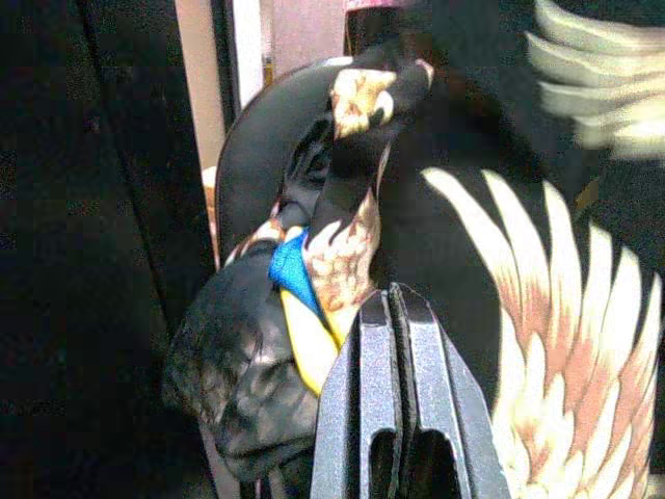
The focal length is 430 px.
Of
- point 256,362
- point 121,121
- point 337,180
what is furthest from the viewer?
point 337,180

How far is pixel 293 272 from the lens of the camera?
0.22m

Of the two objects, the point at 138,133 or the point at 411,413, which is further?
the point at 138,133

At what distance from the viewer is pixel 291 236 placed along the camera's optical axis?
26.0 cm

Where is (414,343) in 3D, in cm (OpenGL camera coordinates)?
(1.5, -1.9, -8.2)

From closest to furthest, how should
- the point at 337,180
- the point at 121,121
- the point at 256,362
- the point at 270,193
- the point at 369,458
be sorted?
the point at 369,458
the point at 256,362
the point at 121,121
the point at 337,180
the point at 270,193

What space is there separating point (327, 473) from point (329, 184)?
0.795 feet

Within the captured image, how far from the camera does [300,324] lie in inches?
7.64

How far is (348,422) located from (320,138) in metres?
0.31

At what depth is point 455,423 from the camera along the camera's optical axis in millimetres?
68

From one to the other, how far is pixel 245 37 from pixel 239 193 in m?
0.81

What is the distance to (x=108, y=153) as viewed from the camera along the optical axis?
233 mm

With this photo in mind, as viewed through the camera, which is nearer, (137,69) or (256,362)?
(256,362)

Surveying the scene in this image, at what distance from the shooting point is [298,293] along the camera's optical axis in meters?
0.21

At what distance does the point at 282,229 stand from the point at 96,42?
0.461ft

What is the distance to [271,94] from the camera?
400mm

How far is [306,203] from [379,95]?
9.4 cm

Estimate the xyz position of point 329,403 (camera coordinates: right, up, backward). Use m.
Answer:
(-0.001, -0.028, -0.075)

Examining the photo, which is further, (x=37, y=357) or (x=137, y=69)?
(x=137, y=69)

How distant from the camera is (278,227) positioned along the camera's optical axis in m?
0.28

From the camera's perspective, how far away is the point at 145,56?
25.9 cm

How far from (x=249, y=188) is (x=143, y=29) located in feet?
0.57

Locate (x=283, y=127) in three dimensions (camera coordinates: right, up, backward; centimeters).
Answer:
(-5.0, 11.3, -40.3)
